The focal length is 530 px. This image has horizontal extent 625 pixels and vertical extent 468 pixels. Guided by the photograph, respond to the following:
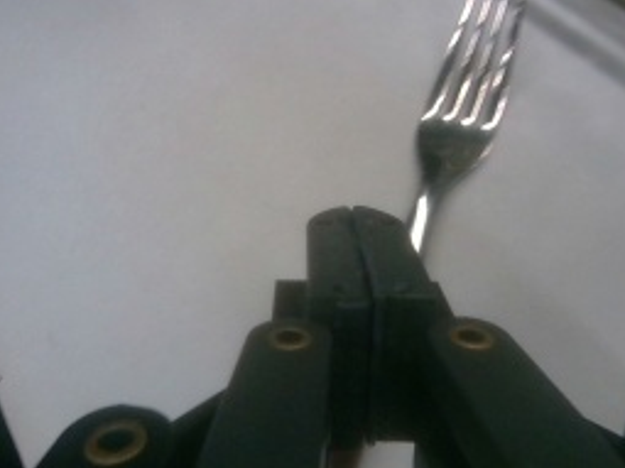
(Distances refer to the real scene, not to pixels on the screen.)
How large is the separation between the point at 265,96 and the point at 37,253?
97 mm

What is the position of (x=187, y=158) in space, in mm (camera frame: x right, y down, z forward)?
(-45, -27, 189)

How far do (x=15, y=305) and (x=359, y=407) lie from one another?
14.2cm

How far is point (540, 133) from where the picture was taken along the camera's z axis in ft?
0.567

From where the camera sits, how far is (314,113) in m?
0.189

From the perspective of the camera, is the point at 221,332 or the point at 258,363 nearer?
the point at 258,363

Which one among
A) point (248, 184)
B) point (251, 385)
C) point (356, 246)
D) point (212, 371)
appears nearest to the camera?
point (251, 385)

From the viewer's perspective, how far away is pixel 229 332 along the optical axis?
0.528 feet

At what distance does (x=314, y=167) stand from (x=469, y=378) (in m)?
0.124

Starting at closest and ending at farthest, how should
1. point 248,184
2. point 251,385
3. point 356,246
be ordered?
point 251,385
point 356,246
point 248,184

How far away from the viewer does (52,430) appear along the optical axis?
15.7 cm

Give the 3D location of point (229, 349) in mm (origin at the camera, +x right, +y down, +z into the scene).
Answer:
(-25, 34, 159)

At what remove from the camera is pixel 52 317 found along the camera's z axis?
171 mm

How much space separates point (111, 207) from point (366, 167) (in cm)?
8.9

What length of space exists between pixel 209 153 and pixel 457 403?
0.146 m

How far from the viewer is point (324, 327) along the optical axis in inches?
3.09

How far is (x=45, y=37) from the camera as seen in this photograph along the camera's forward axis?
22.5 cm

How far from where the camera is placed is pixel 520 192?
166mm

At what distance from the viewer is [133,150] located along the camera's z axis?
193mm

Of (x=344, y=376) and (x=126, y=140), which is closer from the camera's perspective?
(x=344, y=376)

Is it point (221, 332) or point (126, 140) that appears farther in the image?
point (126, 140)

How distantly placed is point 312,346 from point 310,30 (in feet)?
0.541

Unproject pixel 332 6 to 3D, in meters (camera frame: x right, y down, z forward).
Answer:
(0.008, -0.091, 0.208)
